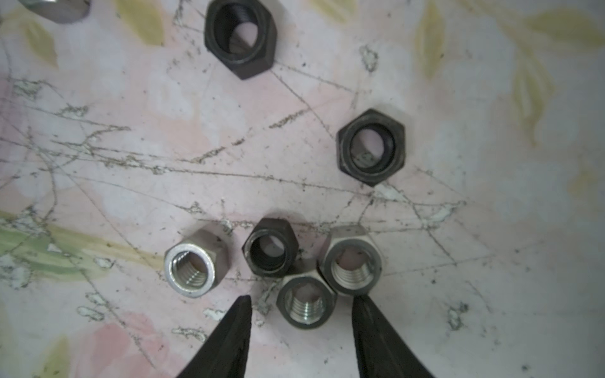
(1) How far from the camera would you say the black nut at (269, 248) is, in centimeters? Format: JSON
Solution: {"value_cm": 9.6}
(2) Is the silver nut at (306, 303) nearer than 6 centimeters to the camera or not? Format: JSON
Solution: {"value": false}
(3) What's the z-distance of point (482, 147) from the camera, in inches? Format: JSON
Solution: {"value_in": 3.4}
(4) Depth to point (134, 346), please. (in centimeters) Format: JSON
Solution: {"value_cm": 11.2}
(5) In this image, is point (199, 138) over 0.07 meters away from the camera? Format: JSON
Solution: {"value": true}
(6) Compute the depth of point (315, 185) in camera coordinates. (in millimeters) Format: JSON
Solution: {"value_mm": 93}
